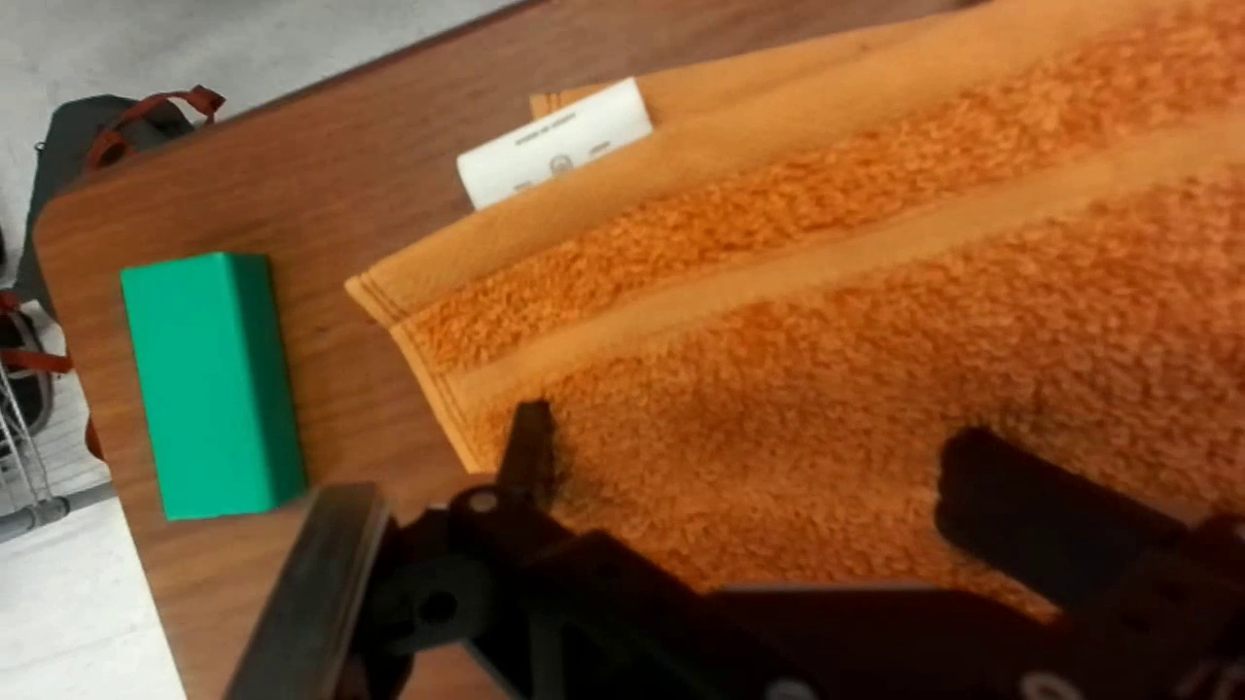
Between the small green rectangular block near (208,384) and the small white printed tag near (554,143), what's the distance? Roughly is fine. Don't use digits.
Ninety-nine millimetres.

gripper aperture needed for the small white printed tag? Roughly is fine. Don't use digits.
Thirteen millimetres.

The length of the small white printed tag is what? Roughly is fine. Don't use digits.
Forty-four millimetres.

